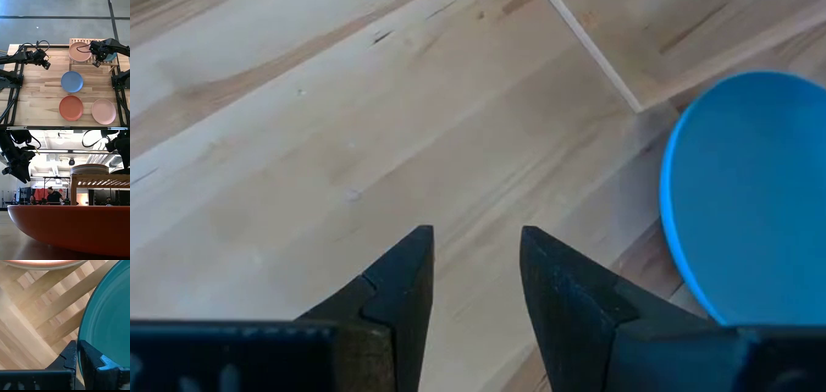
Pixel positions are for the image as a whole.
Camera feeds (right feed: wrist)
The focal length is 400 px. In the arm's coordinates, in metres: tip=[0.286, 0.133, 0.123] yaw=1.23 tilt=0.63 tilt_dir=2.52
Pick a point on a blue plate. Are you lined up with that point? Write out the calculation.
Blue plate: at (756, 190)
Going straight down, the gripper lands at: (420, 262)
Gap right in the picture: about 0.250 m
Gap up in the picture: about 0.053 m
Picture right, in the arm's axes = (cos(yaw), sin(yaw)) = (cos(1.23), sin(1.23)) = (0.334, 0.942)
Picture up, in the arm's axes = (-sin(yaw), cos(yaw)) = (-0.942, 0.334)
Move = gap right * picture right + gap up * picture up = 0.250 * (0.334, 0.942) + 0.053 * (-0.942, 0.334) = (0.034, 0.253) m
Target = tip + move = (0.286, 0.133) + (0.034, 0.253) = (0.320, 0.386) m
Length of the move = sqrt(0.034^2 + 0.253^2) = 0.255 m
Lined up (within 0.02 m)? 0.255 >= 0.02, so no
